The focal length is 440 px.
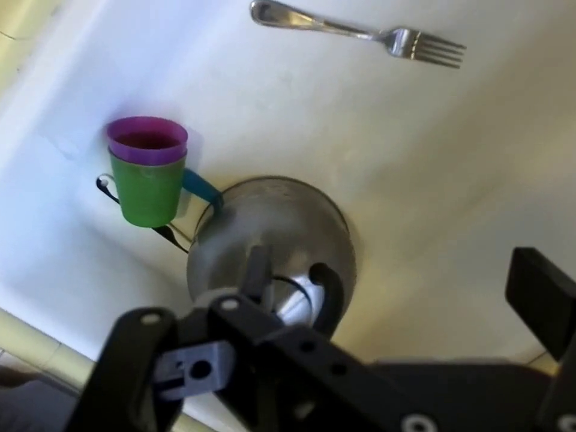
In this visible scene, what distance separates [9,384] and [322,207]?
345 millimetres

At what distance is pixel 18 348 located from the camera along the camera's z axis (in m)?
0.412

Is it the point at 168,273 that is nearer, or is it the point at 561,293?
the point at 561,293

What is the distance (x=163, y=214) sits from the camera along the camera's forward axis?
0.498 m

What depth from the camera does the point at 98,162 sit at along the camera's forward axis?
0.505 m

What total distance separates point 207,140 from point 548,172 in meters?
0.385

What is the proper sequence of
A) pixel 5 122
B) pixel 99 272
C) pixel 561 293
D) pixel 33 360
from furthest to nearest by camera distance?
1. pixel 99 272
2. pixel 33 360
3. pixel 5 122
4. pixel 561 293

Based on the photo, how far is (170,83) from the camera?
1.514ft

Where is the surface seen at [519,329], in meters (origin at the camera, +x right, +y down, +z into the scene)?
(0.228, 0.111, 0.424)

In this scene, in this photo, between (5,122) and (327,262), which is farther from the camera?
(327,262)

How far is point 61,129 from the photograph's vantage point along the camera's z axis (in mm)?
470

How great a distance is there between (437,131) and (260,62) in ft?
0.668

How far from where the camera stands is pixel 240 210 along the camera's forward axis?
1.531ft

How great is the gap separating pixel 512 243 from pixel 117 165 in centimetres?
45.5

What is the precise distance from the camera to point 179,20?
0.425 metres

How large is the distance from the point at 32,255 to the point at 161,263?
0.145 meters

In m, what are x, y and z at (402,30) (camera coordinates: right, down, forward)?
(0.110, -0.179, 0.422)

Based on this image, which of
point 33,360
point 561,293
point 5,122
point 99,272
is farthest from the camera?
point 99,272

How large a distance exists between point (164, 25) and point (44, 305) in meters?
0.292

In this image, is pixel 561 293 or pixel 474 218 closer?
pixel 561 293

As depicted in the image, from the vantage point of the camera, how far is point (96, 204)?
20.80 inches

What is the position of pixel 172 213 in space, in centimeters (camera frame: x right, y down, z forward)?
(-13.2, -0.2, 51.2)

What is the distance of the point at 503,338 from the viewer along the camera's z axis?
16.95 inches
